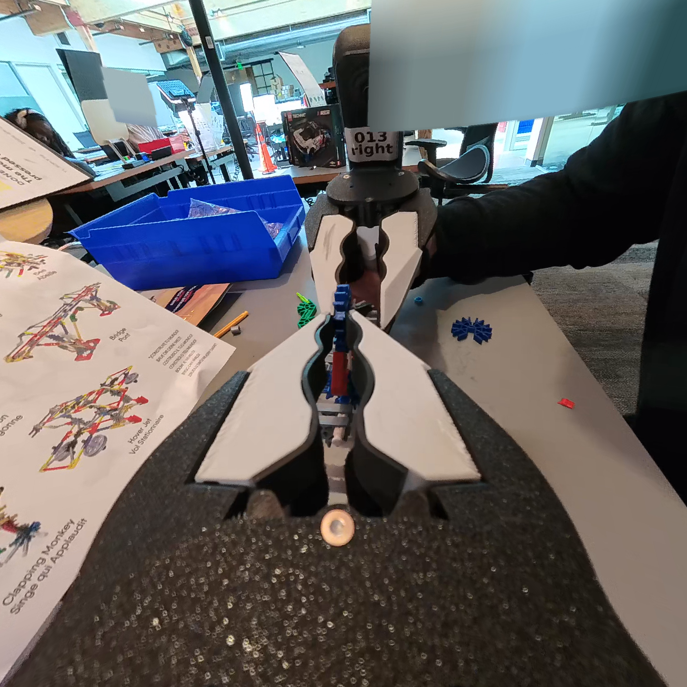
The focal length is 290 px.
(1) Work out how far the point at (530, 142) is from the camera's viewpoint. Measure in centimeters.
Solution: 351 cm
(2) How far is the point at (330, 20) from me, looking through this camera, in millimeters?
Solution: 4741 mm
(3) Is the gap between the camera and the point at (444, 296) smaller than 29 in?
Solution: yep
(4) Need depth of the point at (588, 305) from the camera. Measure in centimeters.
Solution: 147 cm
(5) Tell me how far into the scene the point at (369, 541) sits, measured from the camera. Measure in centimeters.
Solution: 5 cm
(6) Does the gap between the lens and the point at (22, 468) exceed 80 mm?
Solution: yep
